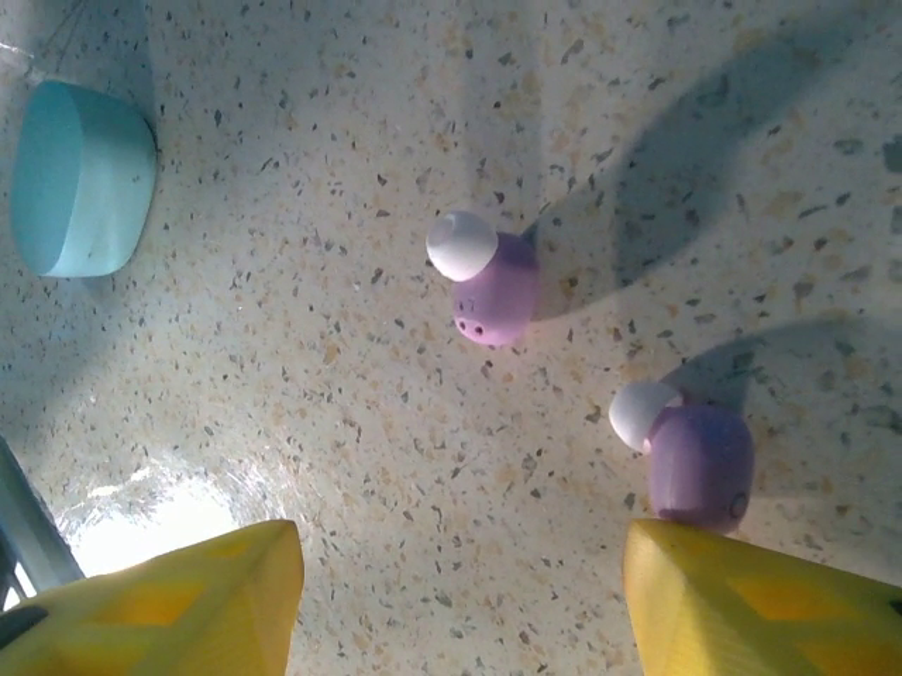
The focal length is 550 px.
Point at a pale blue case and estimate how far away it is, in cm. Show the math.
Location: (78, 176)
Edges: (67, 277), (98, 92)
Size in pixels = √((98 - 67)² + (277 - 92)²) = 188 px
Physical size ≈ 5.6 cm
Depth = focal length · physical size / size in pixels = 550 · 5.6 / 188 = 16.4 cm
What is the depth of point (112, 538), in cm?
20.9
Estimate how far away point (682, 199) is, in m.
0.094
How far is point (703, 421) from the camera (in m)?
0.088
